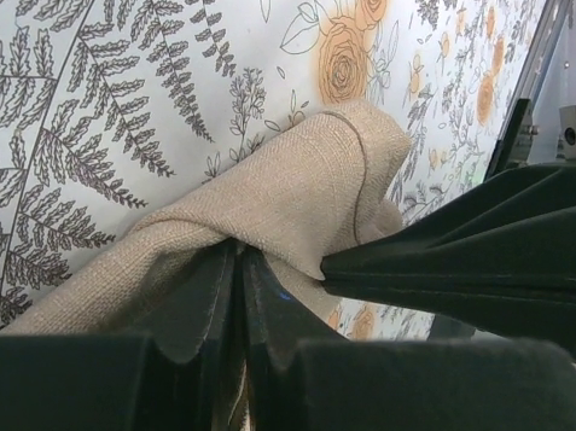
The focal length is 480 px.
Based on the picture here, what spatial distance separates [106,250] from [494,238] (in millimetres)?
101

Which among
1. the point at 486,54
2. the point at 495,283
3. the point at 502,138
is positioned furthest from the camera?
the point at 502,138

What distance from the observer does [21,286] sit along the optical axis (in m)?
0.10

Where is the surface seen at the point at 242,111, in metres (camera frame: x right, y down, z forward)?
(-0.015, -0.034, 0.153)

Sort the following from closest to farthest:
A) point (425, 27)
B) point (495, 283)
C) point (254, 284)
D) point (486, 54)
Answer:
1. point (254, 284)
2. point (495, 283)
3. point (425, 27)
4. point (486, 54)

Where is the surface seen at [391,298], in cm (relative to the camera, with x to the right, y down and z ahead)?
(3.1, 2.5, 14.8)

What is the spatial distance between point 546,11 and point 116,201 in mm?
530

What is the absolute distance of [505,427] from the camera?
0.03 meters

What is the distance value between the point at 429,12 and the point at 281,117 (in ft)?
0.47

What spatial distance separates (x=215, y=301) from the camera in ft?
0.31

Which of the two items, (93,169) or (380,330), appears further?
(380,330)

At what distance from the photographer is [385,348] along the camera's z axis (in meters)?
0.03

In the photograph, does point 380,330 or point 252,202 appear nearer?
point 252,202

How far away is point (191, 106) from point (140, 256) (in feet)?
0.15

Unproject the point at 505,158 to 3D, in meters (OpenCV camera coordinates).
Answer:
(0.198, -0.052, 0.451)

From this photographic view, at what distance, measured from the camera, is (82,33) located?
10.4 cm

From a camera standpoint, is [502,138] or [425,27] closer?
[425,27]

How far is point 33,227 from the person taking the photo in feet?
0.34

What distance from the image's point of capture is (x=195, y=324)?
0.08 m

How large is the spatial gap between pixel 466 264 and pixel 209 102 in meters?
0.09

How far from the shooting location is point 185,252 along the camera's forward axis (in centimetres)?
12.5

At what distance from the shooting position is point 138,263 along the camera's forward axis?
11.4cm

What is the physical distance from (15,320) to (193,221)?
48mm
